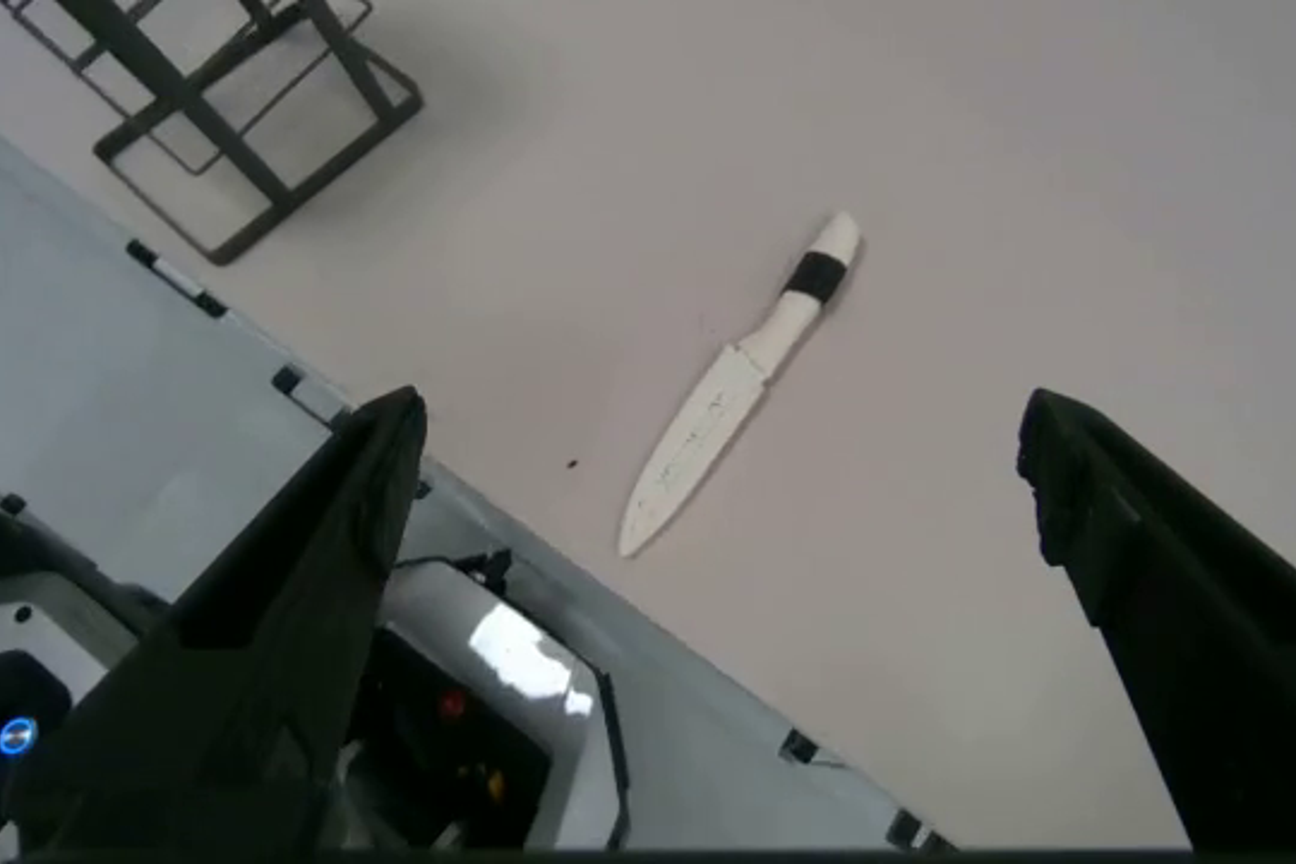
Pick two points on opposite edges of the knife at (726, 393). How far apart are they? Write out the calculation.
True span ~ 19.4 cm
Opposite edges: (619, 544), (851, 220)
Apparent span = sqrt((851 - 619)**2 + (544 - 220)**2) = 398 px
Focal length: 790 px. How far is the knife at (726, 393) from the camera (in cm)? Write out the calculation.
Distance = focal length * true span / apparent span = 790 * 19.4 / 398 = 38.5 cm
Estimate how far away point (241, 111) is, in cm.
44.8
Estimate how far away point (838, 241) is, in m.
0.38
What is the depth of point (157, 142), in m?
0.45
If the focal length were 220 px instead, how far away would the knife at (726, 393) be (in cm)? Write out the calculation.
Distance = focal length * true span / apparent span = 220 * 19.4 / 398 = 10.7 cm
